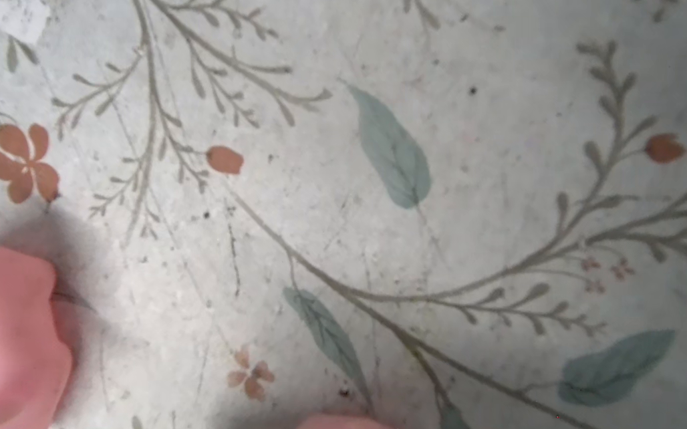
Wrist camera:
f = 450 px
The point at (604,351) sits 93 millimetres from the camera.
Relative to the camera, the point at (146,196) sits at a depth of 99 millimetres.
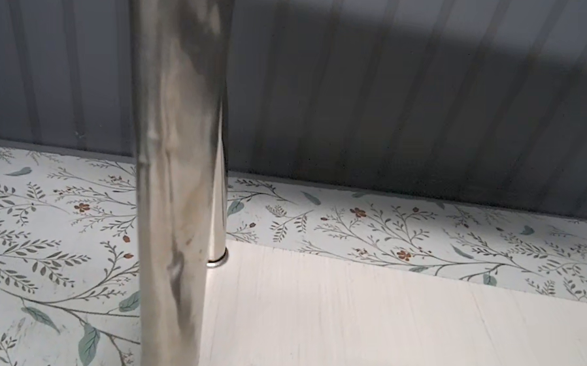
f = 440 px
The point at (189,318) sits 134 millimetres from the camera.
Relative to the camera, the point at (95,77) sits at a depth of 514 millimetres.
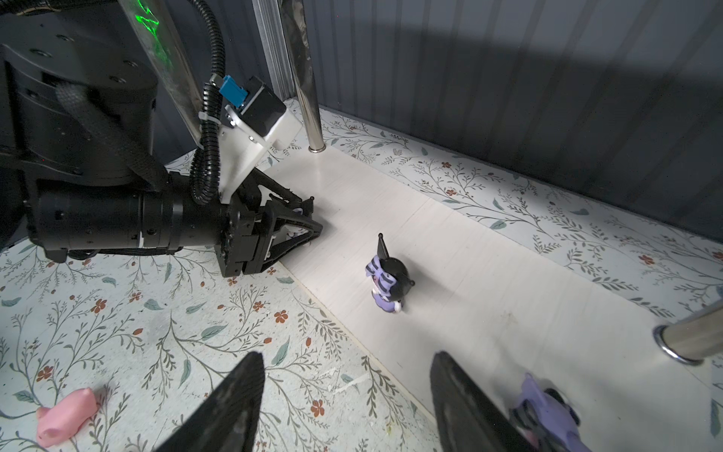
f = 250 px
The point at (461,261) sits 278 millimetres from the camera.
Relative to the camera, the point at (595,151) sits at a depth of 401 millimetres.
